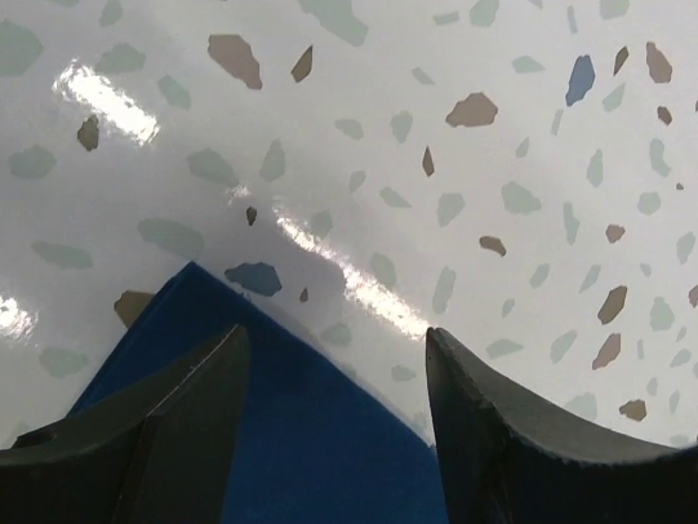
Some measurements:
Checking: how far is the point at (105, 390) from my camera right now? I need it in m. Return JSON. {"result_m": 0.164}
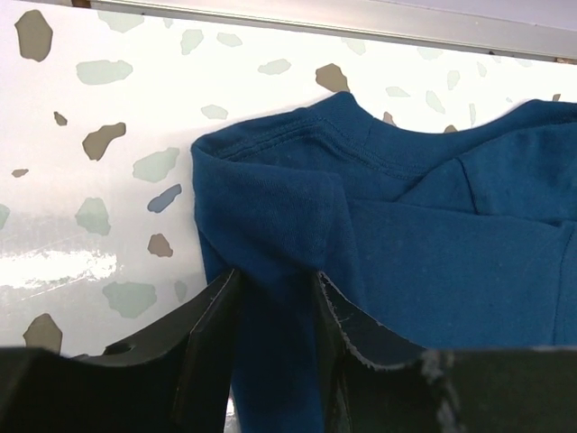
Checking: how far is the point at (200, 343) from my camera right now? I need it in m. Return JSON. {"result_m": 0.083}
